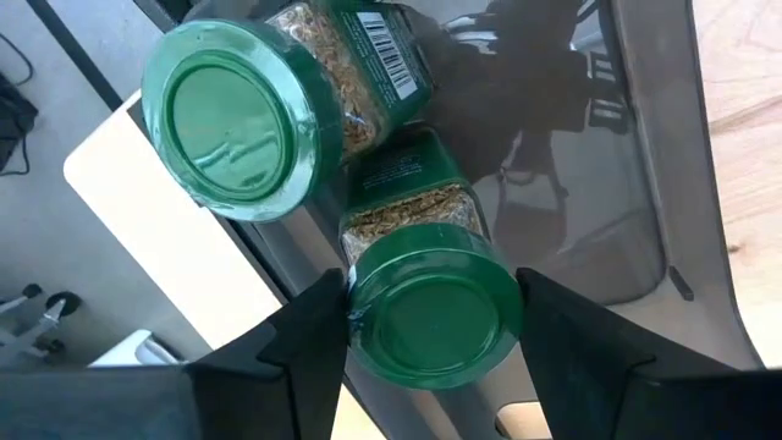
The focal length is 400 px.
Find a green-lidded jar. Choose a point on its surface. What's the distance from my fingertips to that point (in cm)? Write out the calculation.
Where the fingertips would meet: pixel (431, 293), depth ≈ 11.0 cm
Green-lidded jar: pixel (435, 295), depth ≈ 8.9 cm
Forward = object depth - fingertip depth = 8.9 - 11.0 = -2.1 cm
Right of the fingertips ≈ -0.1 cm
Down from the fingertips ≈ -0.3 cm
Distance = √(forward² + right² + down²) = √((-2.1)² + (-0.1)² + (-0.3)²) = 2.1 cm
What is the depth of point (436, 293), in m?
0.089
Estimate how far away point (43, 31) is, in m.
1.222
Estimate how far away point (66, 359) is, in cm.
212.5
